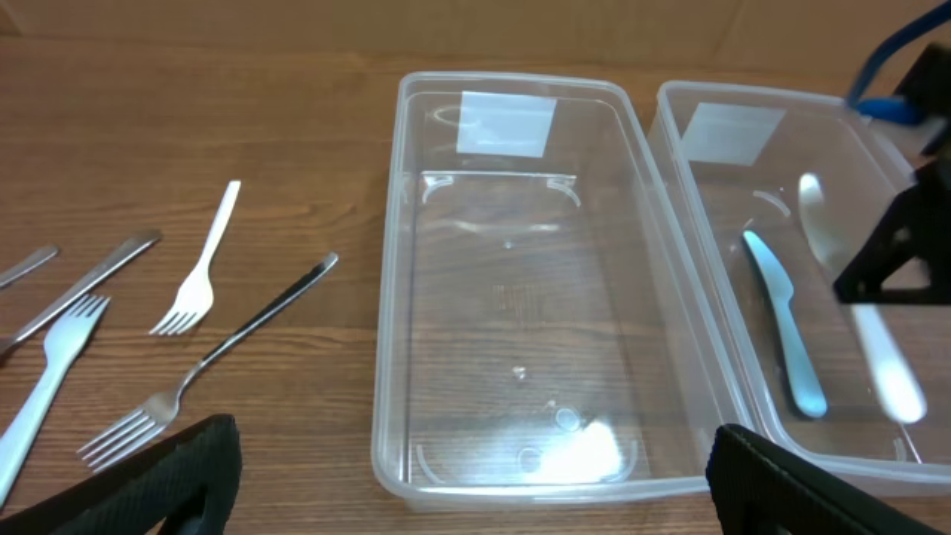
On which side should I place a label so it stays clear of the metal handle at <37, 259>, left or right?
Right
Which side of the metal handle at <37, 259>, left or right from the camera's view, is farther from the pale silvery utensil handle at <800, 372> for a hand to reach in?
Left
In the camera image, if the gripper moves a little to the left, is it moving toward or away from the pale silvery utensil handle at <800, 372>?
Away from
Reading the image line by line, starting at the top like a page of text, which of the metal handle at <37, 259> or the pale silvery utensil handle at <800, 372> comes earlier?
The metal handle
